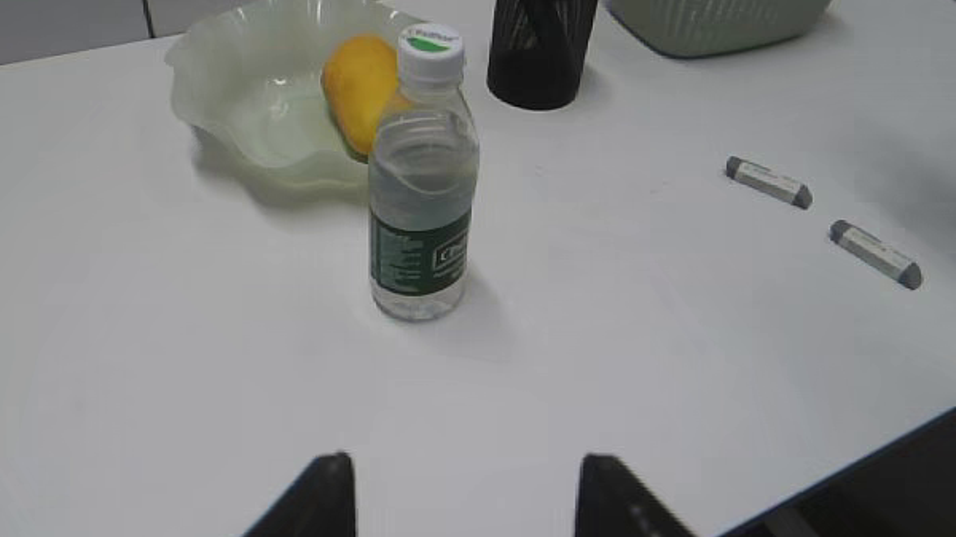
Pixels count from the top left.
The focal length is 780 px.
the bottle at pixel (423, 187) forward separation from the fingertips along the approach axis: 0.29 m.
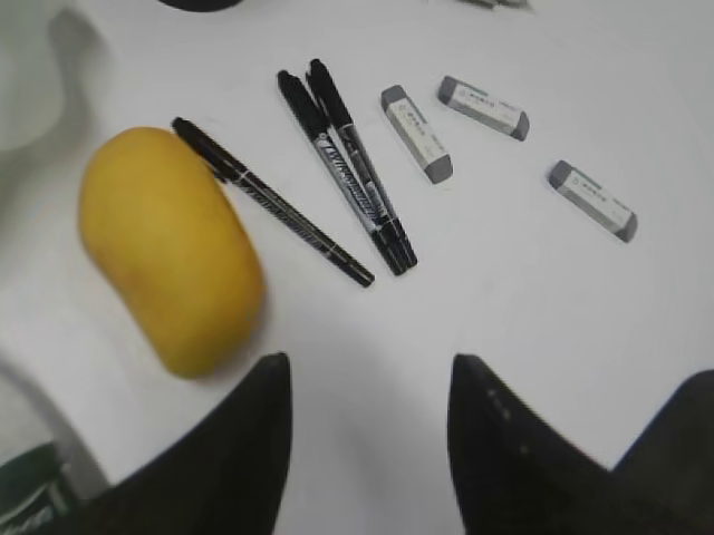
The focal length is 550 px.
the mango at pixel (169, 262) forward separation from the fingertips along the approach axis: 0.11 m.
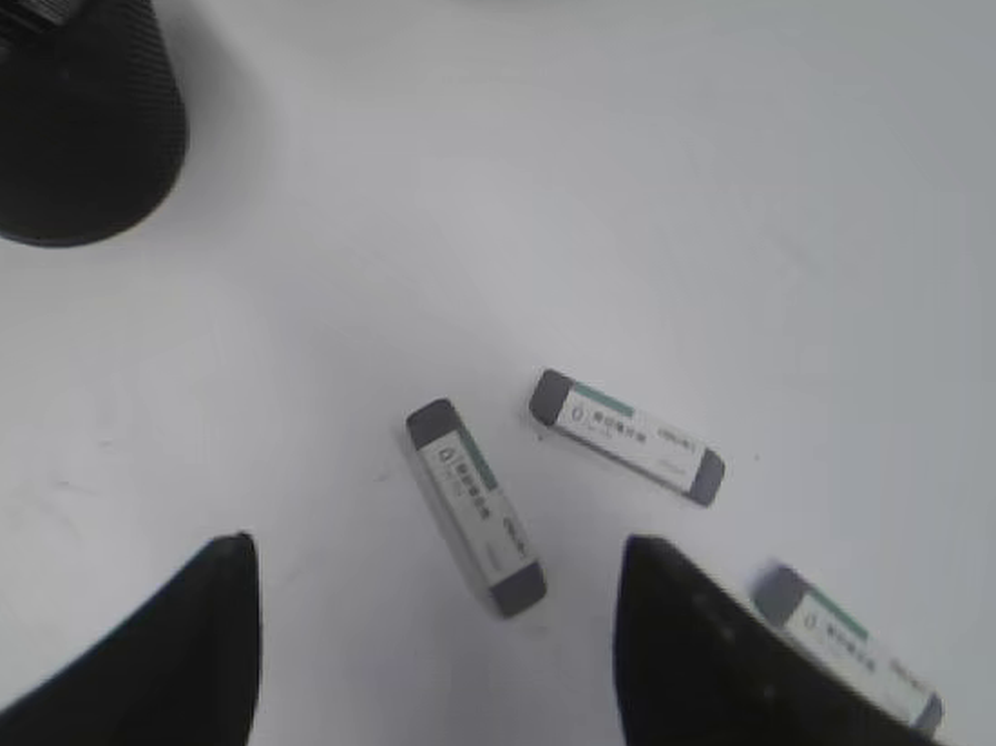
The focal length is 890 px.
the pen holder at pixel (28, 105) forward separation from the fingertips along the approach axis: 0.12 m.
